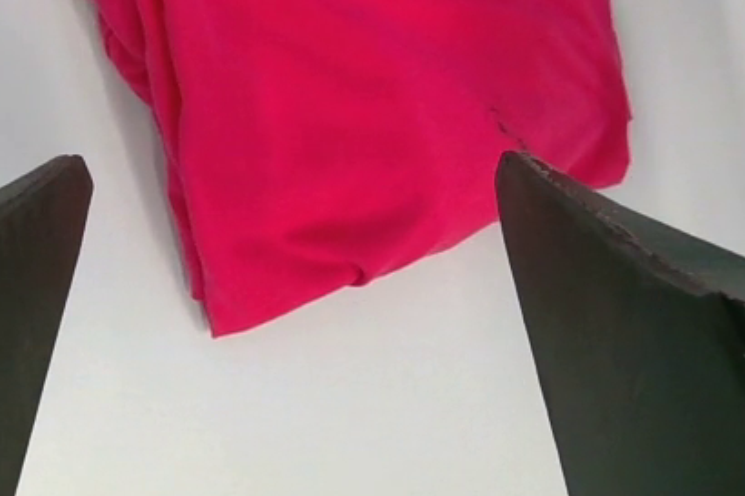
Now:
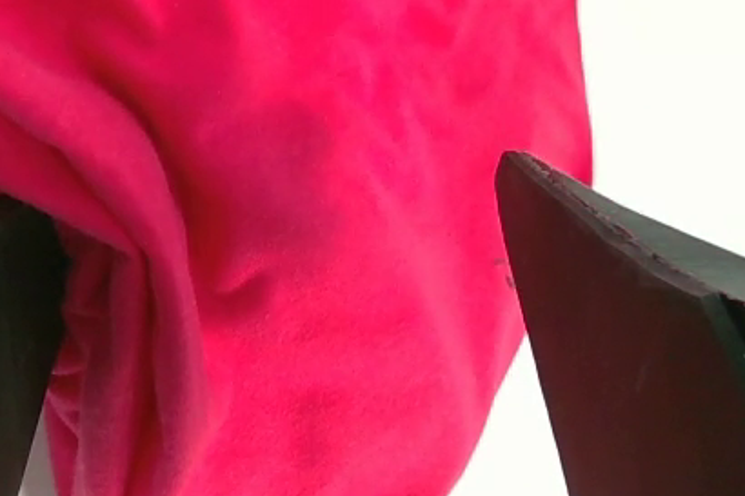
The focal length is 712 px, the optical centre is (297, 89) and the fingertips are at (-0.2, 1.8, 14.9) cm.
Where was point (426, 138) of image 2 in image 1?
[445, 22]
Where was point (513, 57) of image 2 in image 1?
out of view
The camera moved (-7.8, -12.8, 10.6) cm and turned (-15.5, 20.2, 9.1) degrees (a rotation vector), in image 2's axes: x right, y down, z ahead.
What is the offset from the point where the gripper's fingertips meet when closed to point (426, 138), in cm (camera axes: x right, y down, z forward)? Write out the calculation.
In image 1: (445, 22)
Lens distortion: small
Without the rotation = (445, 22) rotated by (15.5, -20.2, -9.1) degrees = (162, -186)
Shift in y = -186 - 138 = -324 px
Pixels from centre = -186 - 89 = -275 px
Depth = (focal length * move down - pixels from centre * move ahead) / shift = (712 * (-12.8) - (-275) * 10.6) / (-324) = (-9113.6 - (-2915)) / (-324) = -6198.6 / (-324) = 19.1 cm
Right of the camera = (x - centre x) * depth / focal length = (426 - 297) * 19.1 / 712 = 3.5 cm
Down from the camera = (y - centre y) * depth / focal length = (138 - 89) * 19.1 / 712 = 1.3 cm
From the fingertips = (right, down, depth) - fingertips = (3.5, 1.3, 19.1) - (-0.2, 1.8, 14.9) = (3.7, -0.5, 4.2) cm
Between the fingers? no
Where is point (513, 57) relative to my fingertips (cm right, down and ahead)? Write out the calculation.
In image 1: out of view, so can't triangulate
Depth: about 22.7 cm
Right of the camera = (x - centre x) * depth / focal length = (513 - 297) * 22.7 / 712 = 6.9 cm
Down from the camera = (y - centre y) * depth / focal length = (57 - 89) * 22.7 / 712 = -1.0 cm
From the fingertips = (right, down, depth) - fingertips = (6.9, -1.0, 22.7) - (-0.2, 1.8, 14.9) = (7.1, -2.8, 7.8) cm
Between the fingers? no
